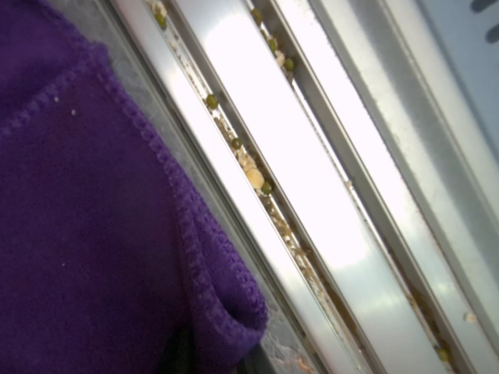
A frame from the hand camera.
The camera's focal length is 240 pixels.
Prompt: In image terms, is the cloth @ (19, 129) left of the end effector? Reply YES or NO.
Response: YES.

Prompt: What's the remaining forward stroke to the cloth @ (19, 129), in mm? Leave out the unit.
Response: 26

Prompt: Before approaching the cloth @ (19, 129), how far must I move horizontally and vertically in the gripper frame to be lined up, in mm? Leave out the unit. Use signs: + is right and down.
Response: [-70, -71]

